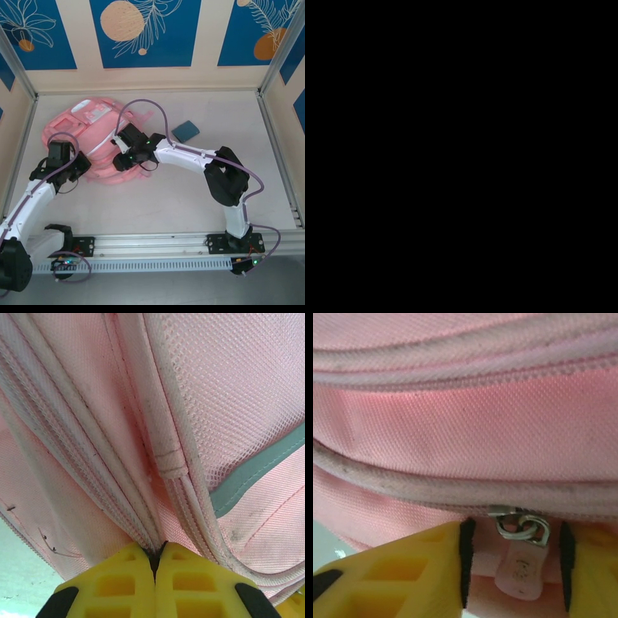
How far is the slider at [515, 522] from where the fingertips are?
0.6 inches

